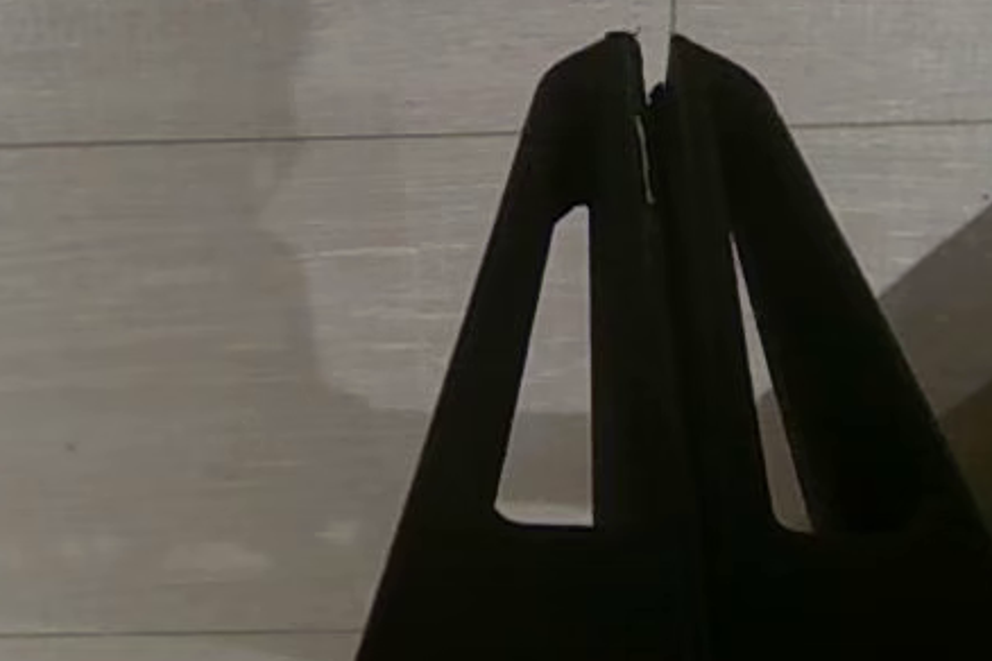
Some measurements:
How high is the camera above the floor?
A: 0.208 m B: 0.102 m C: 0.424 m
C
